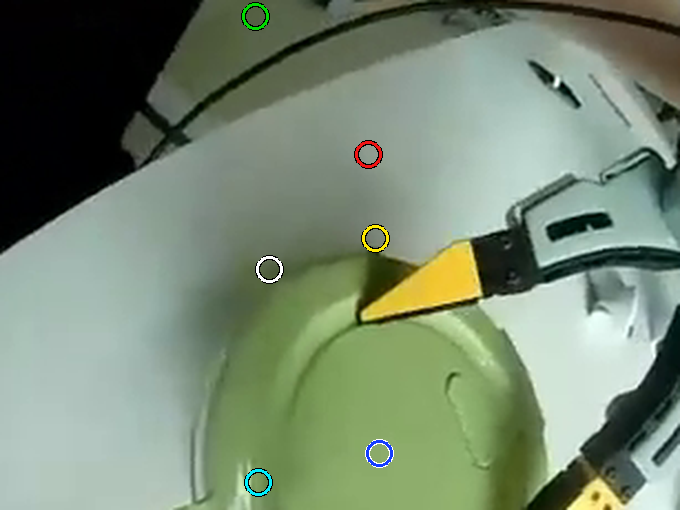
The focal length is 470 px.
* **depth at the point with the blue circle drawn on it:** 15.7 cm
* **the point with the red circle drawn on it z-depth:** 36.4 cm
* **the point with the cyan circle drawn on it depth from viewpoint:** 12.5 cm
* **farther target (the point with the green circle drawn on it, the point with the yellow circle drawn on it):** The point with the green circle drawn on it
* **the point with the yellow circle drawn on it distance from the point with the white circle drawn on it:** 9.0 cm
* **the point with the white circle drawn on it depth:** 25.5 cm
